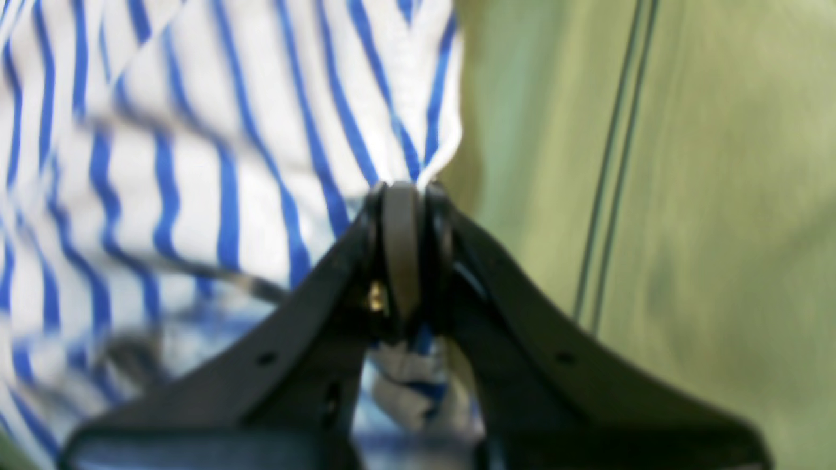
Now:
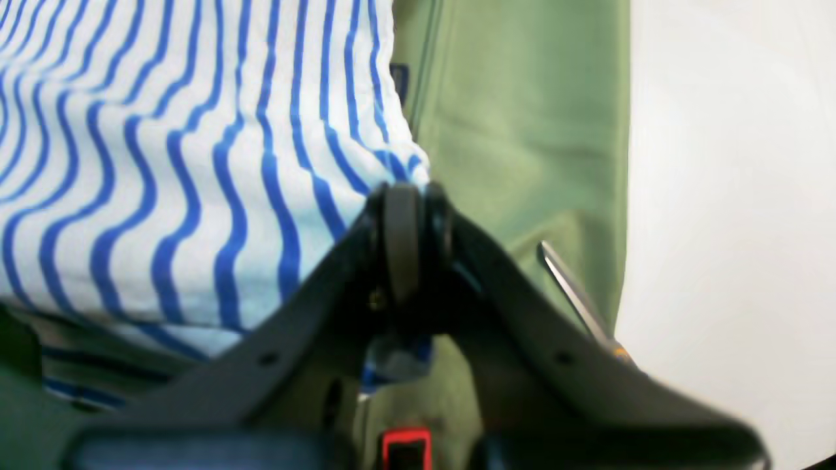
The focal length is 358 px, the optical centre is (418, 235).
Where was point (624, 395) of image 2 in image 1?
on the gripper
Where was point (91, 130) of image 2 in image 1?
out of view
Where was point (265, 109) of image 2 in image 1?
out of view
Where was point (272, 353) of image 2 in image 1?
on the gripper
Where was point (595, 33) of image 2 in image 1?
out of view
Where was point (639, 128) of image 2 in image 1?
out of view
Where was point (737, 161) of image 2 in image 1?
out of view
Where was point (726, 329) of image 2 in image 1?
out of view
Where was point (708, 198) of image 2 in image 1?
out of view
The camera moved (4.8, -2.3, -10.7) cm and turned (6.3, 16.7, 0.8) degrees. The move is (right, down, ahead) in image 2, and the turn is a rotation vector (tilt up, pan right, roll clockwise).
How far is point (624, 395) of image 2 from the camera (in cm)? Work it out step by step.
Match in image 1: it moves with the camera, so can't triangulate
Depth ≈ 5.2 cm
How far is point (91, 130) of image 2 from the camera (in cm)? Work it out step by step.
Match in image 1: out of view, so can't triangulate
Depth ≈ 16.8 cm
